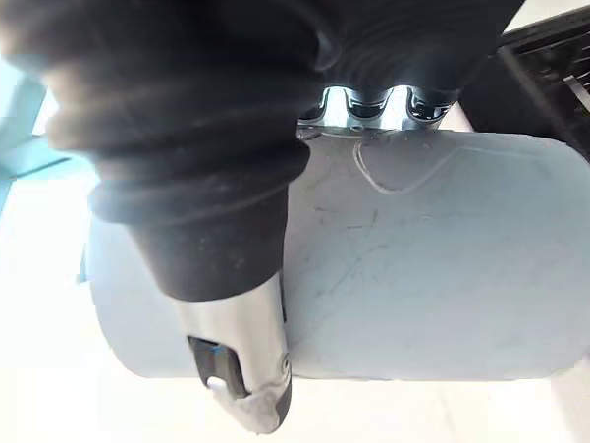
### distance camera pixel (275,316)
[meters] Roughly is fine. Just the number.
0.06

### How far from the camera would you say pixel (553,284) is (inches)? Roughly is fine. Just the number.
3

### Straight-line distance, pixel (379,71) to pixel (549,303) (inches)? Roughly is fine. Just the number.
3

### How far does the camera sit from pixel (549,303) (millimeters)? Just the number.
74

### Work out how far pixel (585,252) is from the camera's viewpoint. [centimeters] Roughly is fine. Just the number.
7

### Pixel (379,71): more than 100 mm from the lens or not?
no

